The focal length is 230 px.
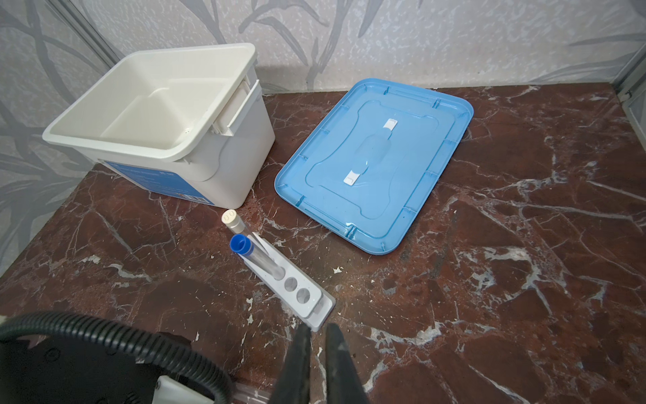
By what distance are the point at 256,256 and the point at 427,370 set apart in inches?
9.07

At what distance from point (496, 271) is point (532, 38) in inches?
16.02

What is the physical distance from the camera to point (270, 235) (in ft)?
1.28

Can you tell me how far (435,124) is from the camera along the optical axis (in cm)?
42.3

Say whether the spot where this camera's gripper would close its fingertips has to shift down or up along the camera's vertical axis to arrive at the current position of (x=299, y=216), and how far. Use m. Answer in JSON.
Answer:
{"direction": "up", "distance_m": 0.029}

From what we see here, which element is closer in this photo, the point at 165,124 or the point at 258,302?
the point at 258,302

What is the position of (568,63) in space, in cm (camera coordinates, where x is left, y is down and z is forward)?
(-47.1, -24.3, 42.3)

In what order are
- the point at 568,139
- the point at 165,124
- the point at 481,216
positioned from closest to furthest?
the point at 481,216 → the point at 568,139 → the point at 165,124

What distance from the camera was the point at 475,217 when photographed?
13.06 inches

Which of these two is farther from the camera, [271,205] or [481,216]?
[271,205]

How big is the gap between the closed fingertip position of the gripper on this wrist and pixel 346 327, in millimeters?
232

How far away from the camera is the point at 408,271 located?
0.32 m

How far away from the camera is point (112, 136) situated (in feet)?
1.50

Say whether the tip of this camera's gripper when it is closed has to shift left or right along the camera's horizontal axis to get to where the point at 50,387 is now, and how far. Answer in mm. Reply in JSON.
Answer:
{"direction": "left", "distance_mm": 138}

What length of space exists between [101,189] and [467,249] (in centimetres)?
77.8

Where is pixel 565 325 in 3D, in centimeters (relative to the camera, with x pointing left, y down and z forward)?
(-28.0, 12.7, 25.4)

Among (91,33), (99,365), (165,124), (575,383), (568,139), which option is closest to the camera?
(99,365)

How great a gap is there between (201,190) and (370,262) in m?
0.29

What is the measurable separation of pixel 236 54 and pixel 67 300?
0.52 metres

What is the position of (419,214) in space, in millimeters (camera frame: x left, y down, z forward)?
(-162, 17, 351)

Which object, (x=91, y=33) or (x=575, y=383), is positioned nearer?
(x=575, y=383)

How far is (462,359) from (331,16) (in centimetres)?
57.6

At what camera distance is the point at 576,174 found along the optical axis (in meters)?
0.33

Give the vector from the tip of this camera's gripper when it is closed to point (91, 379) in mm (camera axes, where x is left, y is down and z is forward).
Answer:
(129, 45, 38)

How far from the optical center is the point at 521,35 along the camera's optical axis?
0.41 metres

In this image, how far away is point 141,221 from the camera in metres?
0.47

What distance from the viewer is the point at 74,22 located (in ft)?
1.95
